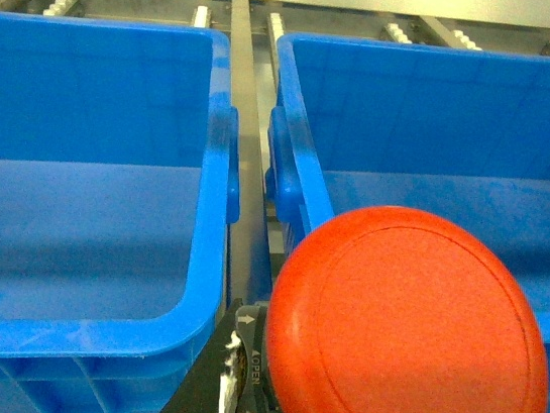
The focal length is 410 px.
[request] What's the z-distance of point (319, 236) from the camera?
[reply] 7.0 centimeters
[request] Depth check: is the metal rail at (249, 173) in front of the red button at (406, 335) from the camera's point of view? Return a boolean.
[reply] False
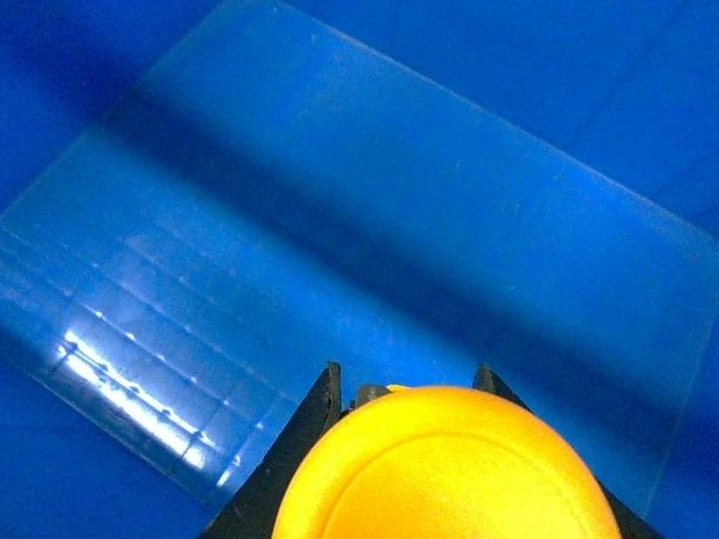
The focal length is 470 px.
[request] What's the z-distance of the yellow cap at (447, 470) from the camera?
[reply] 5.8 centimeters
